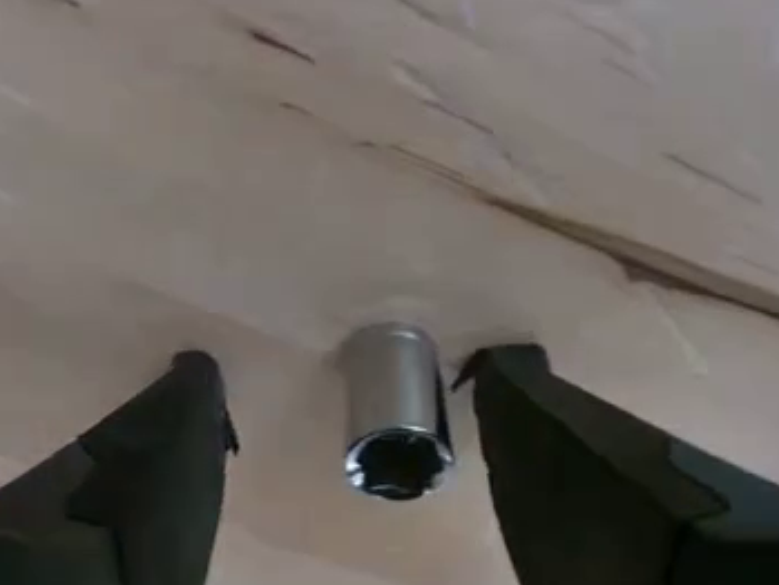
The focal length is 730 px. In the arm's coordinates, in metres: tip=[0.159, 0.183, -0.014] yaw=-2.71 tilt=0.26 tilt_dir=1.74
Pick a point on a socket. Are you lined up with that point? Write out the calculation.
Socket: pixel (396, 414)
Spot straight below the gripper: (362, 374)
Offset right in the picture ≈ 0.004 m
Offset up in the picture ≈ 0.010 m, ignoring height (the point only appears below the landing spot because of the viewpoint)
Picture right, in the arm's axes = (cos(yaw), sin(yaw)) = (cos(-2.71), sin(-2.71)) = (-0.908, -0.418)
Picture up, in the arm's axes = (-sin(yaw), cos(yaw)) = (0.418, -0.908)
Move = offset right × picture right + offset up × picture up = 0.004 × (-0.908, -0.418) + 0.010 × (0.418, -0.908) = (0.001, -0.011) m
Goal = tip + move = (0.159, 0.183) + (0.001, -0.011) = (0.160, 0.172) m
Length of the move = √(0.001² + (-0.011)²) = 0.011 m
Lined up (within 0.02 m)? 0.011 < 0.02, so yes
